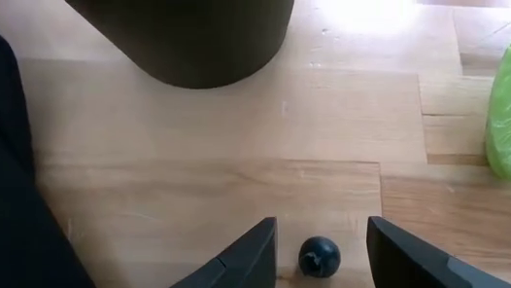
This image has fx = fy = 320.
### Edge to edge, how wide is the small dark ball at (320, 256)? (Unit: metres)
0.015

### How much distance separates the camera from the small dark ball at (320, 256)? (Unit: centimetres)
11.2

